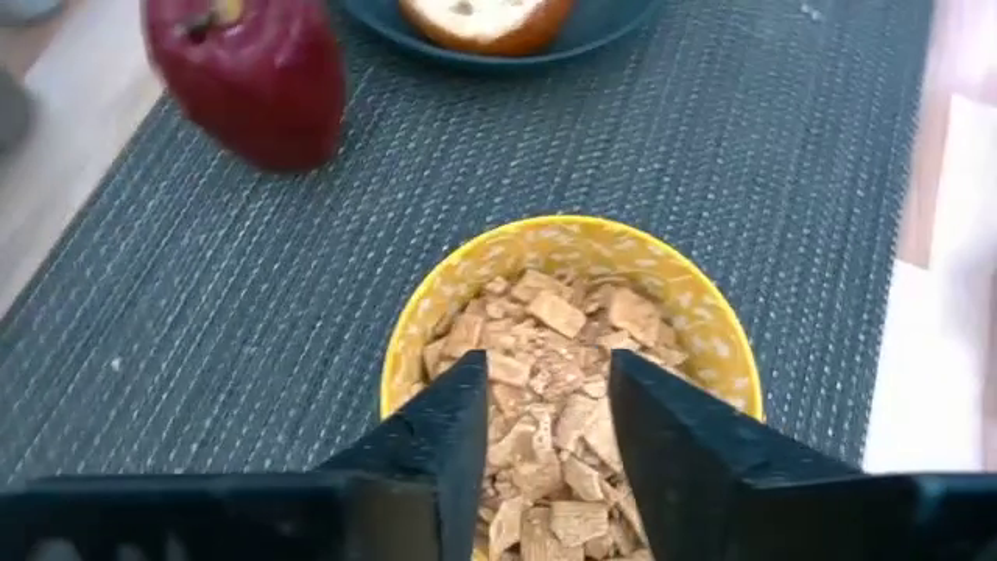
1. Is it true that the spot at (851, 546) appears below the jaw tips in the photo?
Yes
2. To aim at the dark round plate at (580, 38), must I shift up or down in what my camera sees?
Up
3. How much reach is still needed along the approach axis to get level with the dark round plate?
Approx. 19.8 centimeters
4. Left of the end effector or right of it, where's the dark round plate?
Right
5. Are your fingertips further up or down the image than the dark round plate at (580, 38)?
Down
